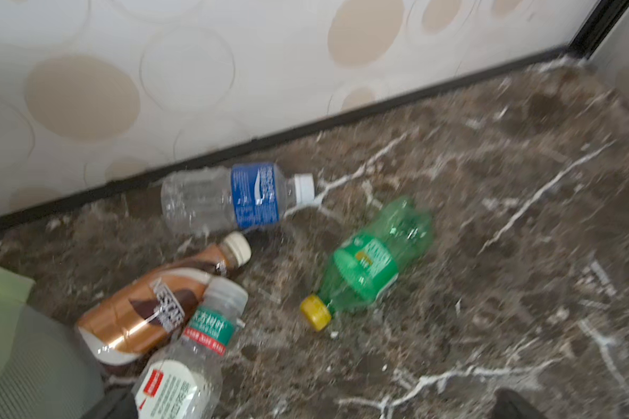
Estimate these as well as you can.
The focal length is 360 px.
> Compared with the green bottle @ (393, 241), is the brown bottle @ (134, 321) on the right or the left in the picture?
left
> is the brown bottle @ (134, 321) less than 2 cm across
No
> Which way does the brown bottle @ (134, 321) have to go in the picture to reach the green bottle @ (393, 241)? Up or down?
up
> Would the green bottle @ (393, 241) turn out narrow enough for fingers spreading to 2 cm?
No
